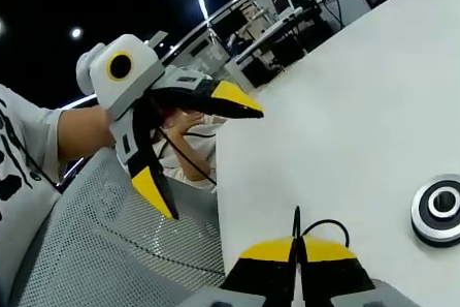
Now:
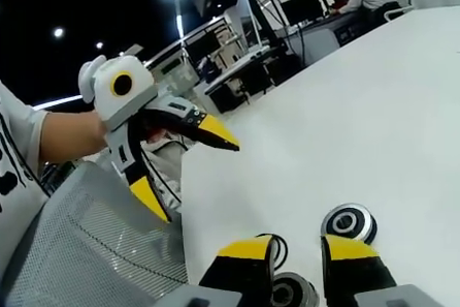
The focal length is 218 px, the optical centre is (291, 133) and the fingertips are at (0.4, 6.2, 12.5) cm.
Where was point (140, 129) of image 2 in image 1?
[152, 114]
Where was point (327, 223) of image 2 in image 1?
[420, 201]
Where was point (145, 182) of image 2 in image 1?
[148, 173]
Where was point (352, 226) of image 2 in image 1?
[455, 208]
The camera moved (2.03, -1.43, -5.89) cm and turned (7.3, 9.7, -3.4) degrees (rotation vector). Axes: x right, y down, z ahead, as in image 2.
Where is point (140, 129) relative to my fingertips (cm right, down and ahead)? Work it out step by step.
Match in image 1: (152, 114)
Lens distortion: too large to triangulate
Depth: about 22.2 cm
Right of the camera: about -18.5 cm
Down from the camera: about -0.5 cm
Offset = (right, down, depth) - fingertips = (-18.5, -0.5, 22.2) - (0.4, 6.2, 12.5) = (-18.9, -6.7, 9.7) cm
Would closing now pinch that exact spot? no
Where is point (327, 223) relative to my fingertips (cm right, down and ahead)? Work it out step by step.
Match in image 1: (420, 201)
Lens distortion: too large to triangulate
Depth: about 16.5 cm
Right of the camera: about 2.9 cm
Down from the camera: about 7.3 cm
Offset = (right, down, depth) - fingertips = (2.9, 7.3, 16.5) - (0.4, 6.2, 12.5) = (2.5, 1.1, 4.0) cm
Would closing now pinch that exact spot? no
